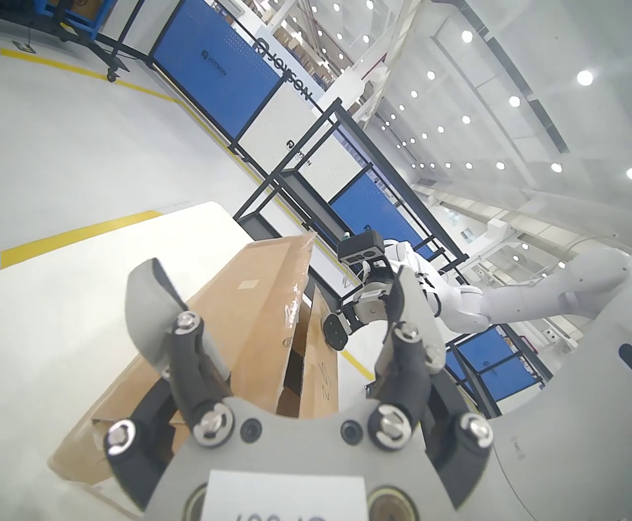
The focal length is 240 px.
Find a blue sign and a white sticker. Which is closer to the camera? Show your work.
Blue sign: pixel (200, 51), depth ≈ 254.5 cm
White sticker: pixel (235, 496), depth ≈ 4.6 cm
Depths: 4.6 < 254.5
Answer: white sticker
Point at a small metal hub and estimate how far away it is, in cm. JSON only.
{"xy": [472, 424], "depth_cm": 6.4}
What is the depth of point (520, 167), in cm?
469.7
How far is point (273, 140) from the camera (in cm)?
282.4
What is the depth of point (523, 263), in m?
4.909
